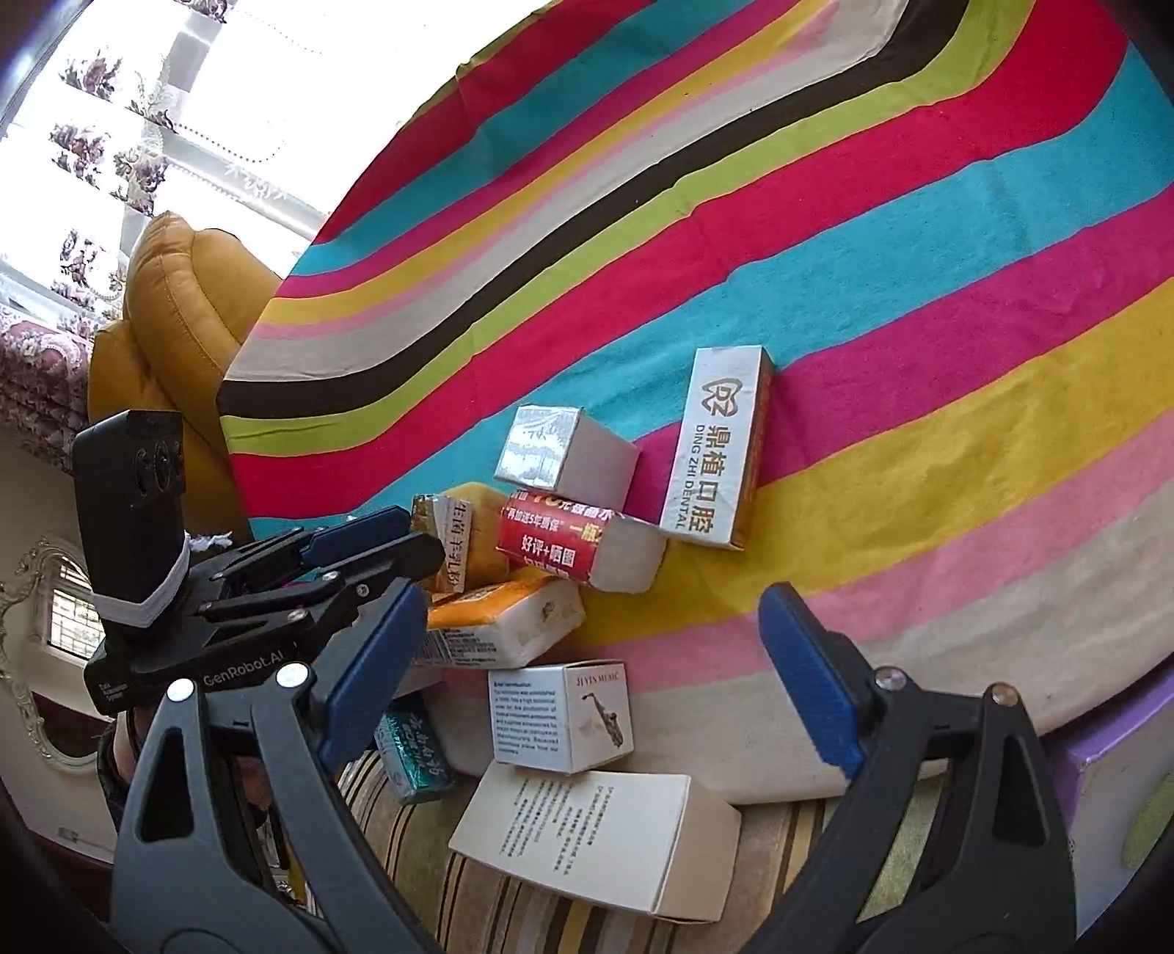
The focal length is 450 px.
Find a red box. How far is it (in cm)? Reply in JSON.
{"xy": [601, 548], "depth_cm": 15.0}
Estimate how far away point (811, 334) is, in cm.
16.7
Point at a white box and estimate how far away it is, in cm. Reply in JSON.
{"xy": [564, 717], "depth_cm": 13.5}
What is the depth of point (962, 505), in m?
0.112
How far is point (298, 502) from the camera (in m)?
0.385
